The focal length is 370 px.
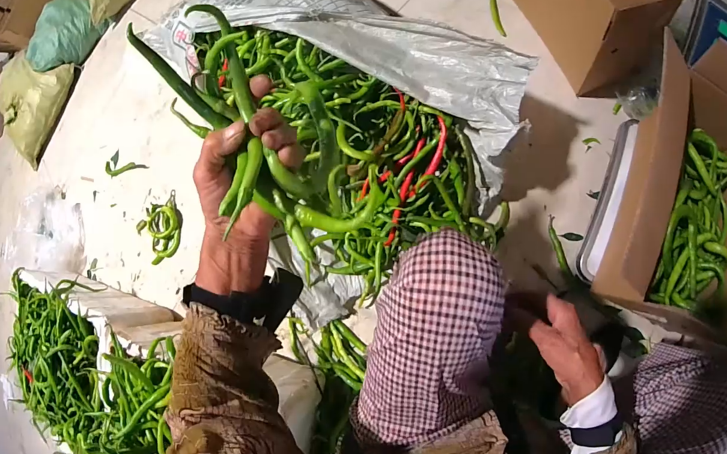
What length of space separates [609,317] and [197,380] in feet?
2.50

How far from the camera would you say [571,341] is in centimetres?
32.4

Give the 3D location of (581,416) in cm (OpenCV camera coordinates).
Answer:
(23.4, 19.4, 30.2)

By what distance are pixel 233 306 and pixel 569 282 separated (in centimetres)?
64.9

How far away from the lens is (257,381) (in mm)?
335

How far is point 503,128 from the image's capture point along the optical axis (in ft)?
1.67

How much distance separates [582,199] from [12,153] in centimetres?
258.0

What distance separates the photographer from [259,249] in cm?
32.9

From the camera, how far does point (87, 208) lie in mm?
1075

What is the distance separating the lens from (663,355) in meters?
0.43

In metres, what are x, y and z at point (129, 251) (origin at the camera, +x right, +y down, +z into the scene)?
(-0.716, 0.074, 0.975)

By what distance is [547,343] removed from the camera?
1.119 feet

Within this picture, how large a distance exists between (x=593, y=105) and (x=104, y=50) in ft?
5.93

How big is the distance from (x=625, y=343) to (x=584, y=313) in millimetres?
131

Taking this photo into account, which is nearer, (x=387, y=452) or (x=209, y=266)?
(x=209, y=266)

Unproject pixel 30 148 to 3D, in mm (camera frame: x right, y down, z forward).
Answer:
(-1516, -381, 1157)

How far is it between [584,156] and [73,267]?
1598 mm

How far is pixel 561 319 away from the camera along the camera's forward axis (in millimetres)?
350

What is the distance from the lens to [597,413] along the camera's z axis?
0.29m

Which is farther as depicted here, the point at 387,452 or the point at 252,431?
the point at 387,452
